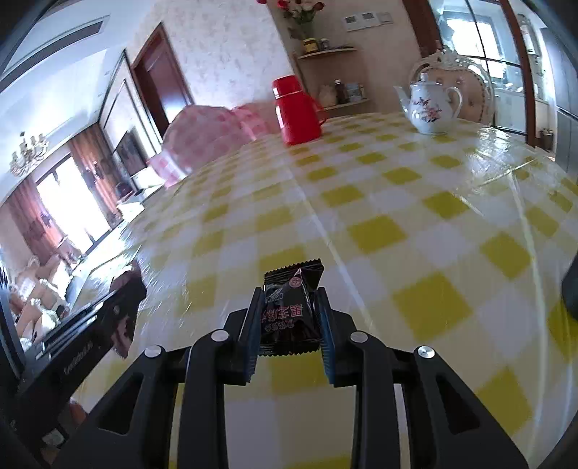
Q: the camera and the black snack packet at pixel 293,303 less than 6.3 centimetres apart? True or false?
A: False.
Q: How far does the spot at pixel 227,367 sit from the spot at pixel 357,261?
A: roughly 178 millimetres
